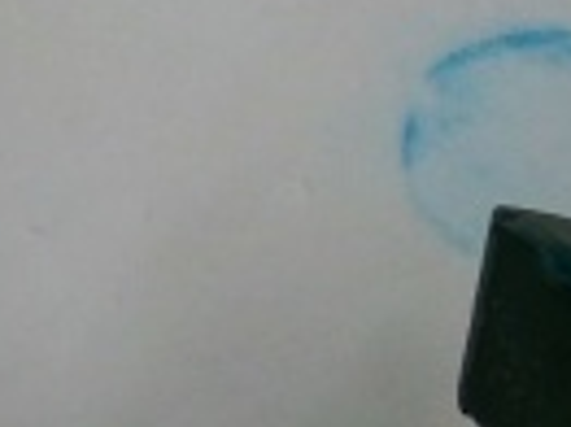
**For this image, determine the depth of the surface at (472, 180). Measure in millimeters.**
160

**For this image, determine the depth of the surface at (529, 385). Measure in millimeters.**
100

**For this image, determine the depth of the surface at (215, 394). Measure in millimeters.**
140

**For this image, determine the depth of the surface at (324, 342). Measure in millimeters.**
144

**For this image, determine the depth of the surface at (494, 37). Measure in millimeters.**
178

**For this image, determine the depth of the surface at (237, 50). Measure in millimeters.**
180

